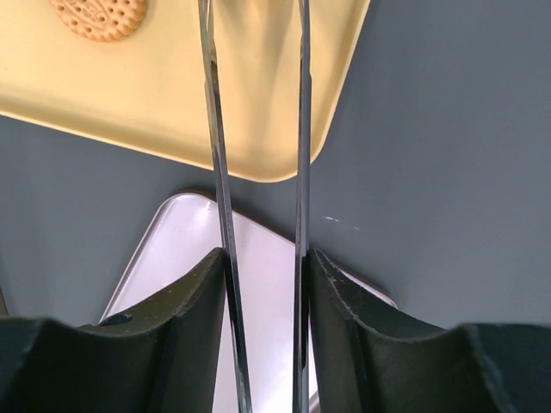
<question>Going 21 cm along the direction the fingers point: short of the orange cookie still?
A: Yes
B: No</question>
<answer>B</answer>
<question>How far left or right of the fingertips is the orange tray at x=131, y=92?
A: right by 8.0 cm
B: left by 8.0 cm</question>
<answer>B</answer>
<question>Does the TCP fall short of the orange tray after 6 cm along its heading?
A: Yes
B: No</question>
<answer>A</answer>
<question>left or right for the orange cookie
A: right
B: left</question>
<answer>B</answer>
